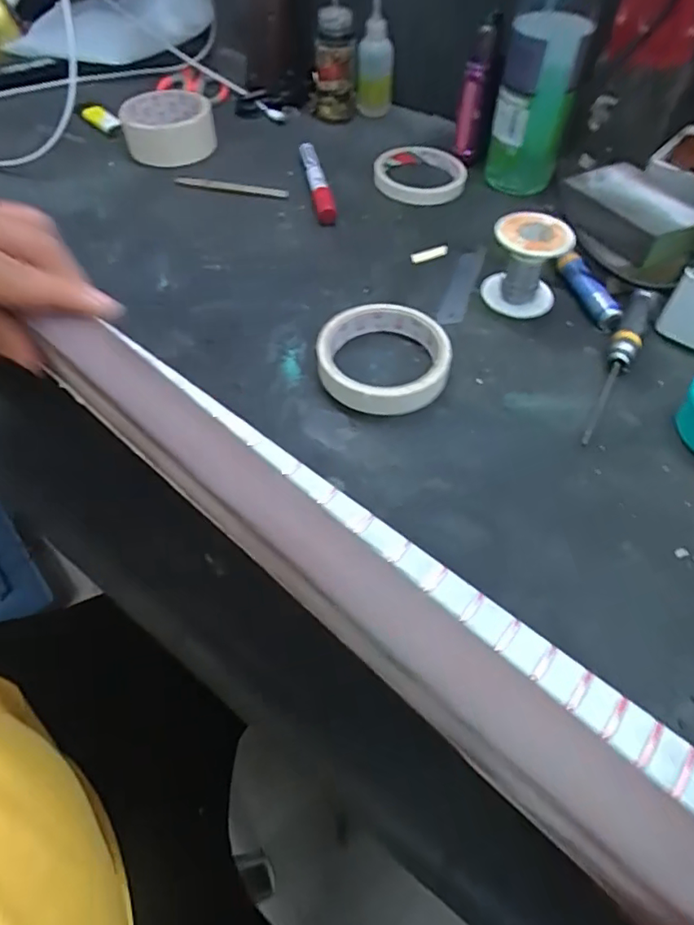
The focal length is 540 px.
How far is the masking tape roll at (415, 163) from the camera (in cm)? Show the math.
Opposite edges: (373, 176), (467, 176)
Real size ≈ 9.4 cm
Apparent size = 467 - 373 = 94 px
Depth = focal length · real size / apparent size = 540 · 9.4 / 94 = 54.0 cm
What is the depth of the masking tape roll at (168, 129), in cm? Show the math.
Opposite edges: (121, 129), (215, 129)
Real size ≈ 9.9 cm
Apparent size = 215 - 121 = 94 px
Depth = focal length · real size / apparent size = 540 · 9.9 / 94 = 56.9 cm
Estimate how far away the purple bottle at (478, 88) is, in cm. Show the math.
Opposite edges: (495, 10), (467, 166)
Real size ≈ 15.2 cm
Apparent size = √((495 - 467)² + (166 - 10)²) = 158 px
Depth = focal length · real size / apparent size = 540 · 15.2 / 158 = 51.9 cm
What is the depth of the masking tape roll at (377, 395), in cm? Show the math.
Opposite edges: (315, 359), (452, 359)
Real size ≈ 9.5 cm
Apparent size = 452 - 315 = 137 px
Depth = focal length · real size / apparent size = 540 · 9.5 / 137 = 37.4 cm
